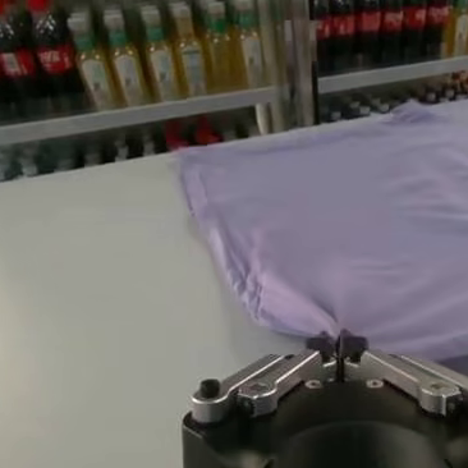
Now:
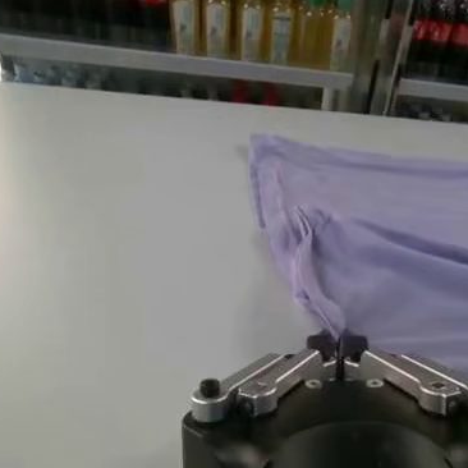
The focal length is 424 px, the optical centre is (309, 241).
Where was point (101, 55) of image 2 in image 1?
[25, 133]
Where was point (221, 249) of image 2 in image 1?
[148, 310]
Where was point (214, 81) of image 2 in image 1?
[145, 126]
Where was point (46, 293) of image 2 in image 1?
out of view
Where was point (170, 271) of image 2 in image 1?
[101, 345]
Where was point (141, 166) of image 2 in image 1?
[65, 247]
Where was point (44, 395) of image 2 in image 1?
out of view
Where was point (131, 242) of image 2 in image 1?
[61, 327]
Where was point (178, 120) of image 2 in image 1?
[97, 189]
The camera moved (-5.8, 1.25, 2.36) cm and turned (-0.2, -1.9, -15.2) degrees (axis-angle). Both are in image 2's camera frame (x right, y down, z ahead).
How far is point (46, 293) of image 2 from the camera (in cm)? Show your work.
Same point in image 1: out of view, so can't triangulate
Estimated depth: about 23.6 cm
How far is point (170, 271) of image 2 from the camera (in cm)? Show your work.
Same point in image 1: (101, 345)
Lens distortion: small
With the camera's turn undone = (101, 345) rotated by (0.2, 1.9, 15.2) degrees = (99, 286)
Disparity in x = 99 - 170 = -71 px
Pixels from centre = 99 - 309 = -210 px
Depth = (focal length * move right - pixels from centre * move ahead) / disparity = (424 * (-5.8) - (-210) * 2.36) / (-71) = (-2459.2 - (-495.6)) / (-71) = -1963.6 / (-71) = 27.7 cm
